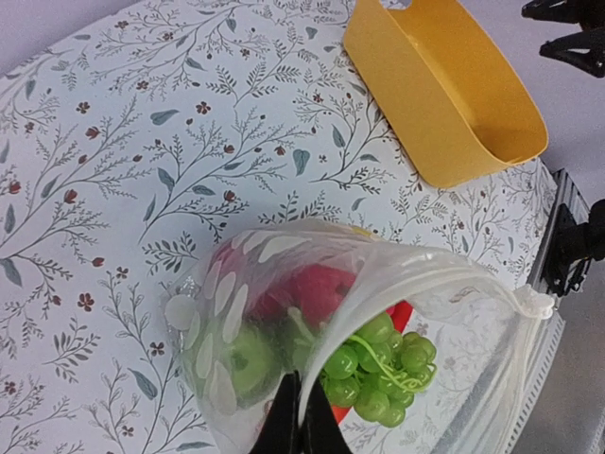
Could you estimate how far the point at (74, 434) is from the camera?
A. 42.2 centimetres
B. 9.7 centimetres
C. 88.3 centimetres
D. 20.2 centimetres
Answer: D
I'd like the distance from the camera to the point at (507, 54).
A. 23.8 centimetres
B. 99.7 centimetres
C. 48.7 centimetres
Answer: C
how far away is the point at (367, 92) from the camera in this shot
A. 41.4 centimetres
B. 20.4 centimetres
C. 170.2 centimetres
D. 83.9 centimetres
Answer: A
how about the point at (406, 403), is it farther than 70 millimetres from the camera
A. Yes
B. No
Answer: A
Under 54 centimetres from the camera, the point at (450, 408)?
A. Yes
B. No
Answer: A
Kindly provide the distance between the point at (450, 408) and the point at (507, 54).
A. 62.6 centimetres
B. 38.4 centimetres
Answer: A
